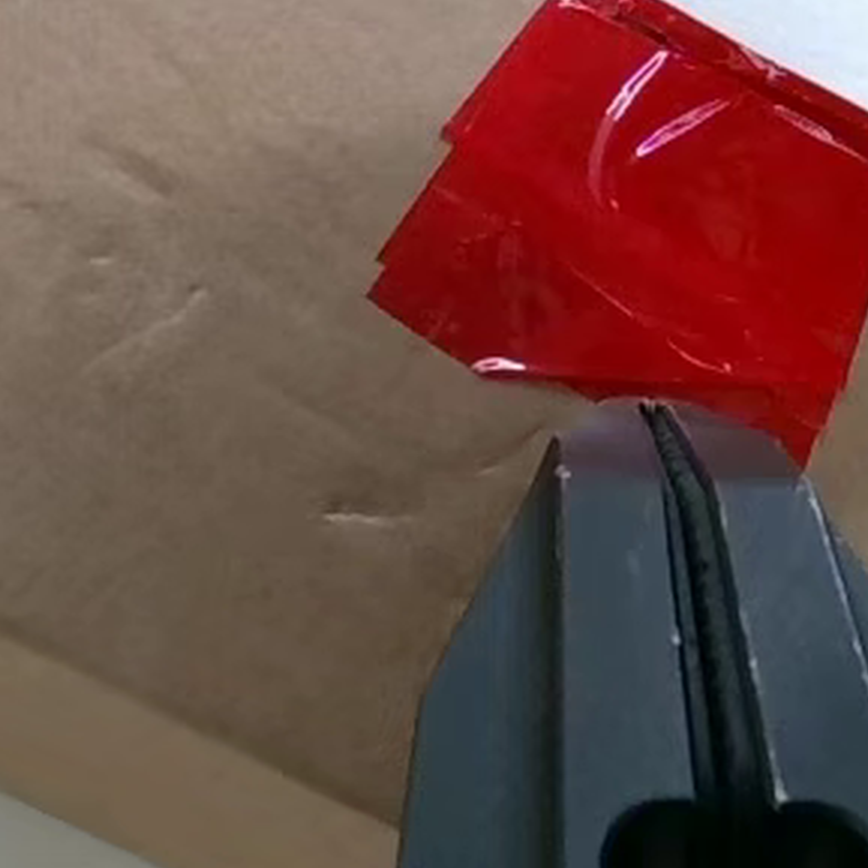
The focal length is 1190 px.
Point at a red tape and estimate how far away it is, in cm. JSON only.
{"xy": [653, 214], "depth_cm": 12.4}
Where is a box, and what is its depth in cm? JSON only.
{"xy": [25, 440], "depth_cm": 9.0}
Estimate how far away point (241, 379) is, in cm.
9.8
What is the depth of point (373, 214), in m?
0.112
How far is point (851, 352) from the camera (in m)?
0.123
